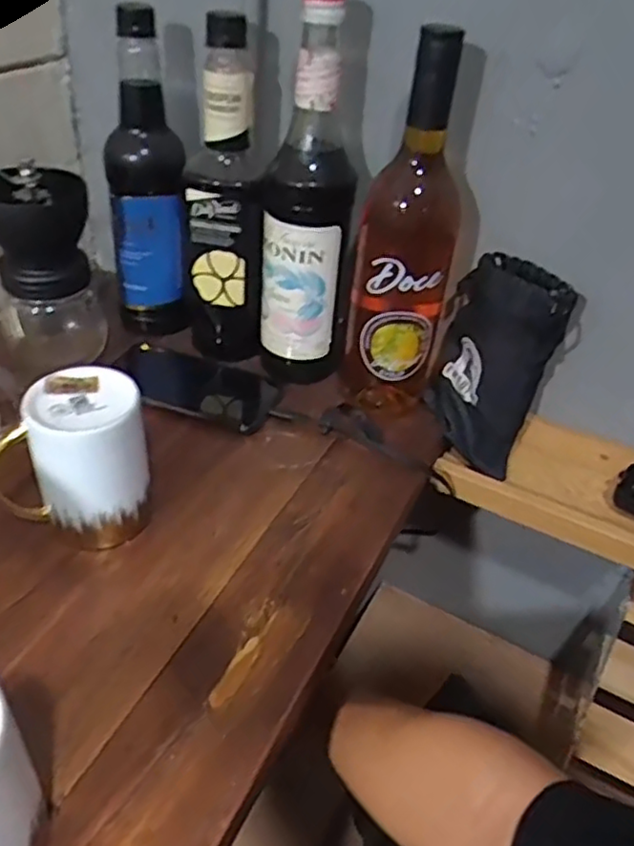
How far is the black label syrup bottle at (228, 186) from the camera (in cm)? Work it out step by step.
Opposite edges: (223, 11), (223, 360)
Real span ≈ 29.6 cm
Span in pixels = 360 − 11 = 349 px
Focal length ≈ 670 px
Distance = focal length × real span ÷ span in pixels = 670 × 29.6 ÷ 349 = 56.8 cm
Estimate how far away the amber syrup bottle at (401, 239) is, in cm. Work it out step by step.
Opposite edges: (451, 24), (374, 409)
Real span ≈ 30.9 cm
Span in pixels = √((451 − 374)² + (409 − 24)²) = 393 px
Distance = focal length × real span ÷ span in pixels = 670 × 30.9 ÷ 393 = 52.7 cm
